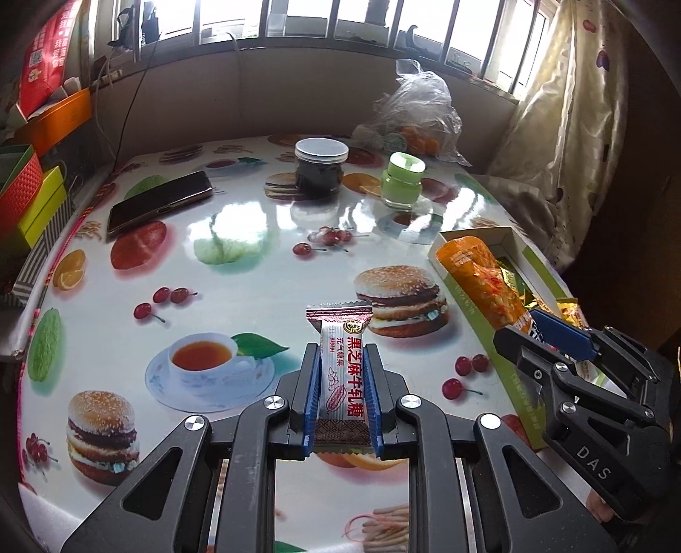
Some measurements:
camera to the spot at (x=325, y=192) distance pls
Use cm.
About 34.0 centimetres from the camera.
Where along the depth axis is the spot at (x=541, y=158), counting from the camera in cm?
I'd estimate 53.6 centimetres.
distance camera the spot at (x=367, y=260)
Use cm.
Estimated at 27.2 centimetres.
